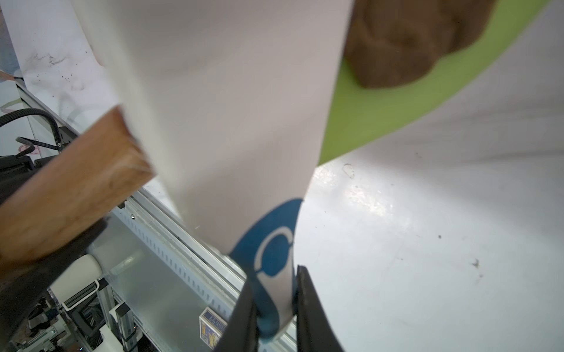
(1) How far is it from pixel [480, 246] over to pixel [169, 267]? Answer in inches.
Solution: 16.0 inches.
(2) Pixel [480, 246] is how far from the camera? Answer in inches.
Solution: 4.7 inches.
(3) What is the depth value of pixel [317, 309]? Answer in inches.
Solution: 2.4 inches.
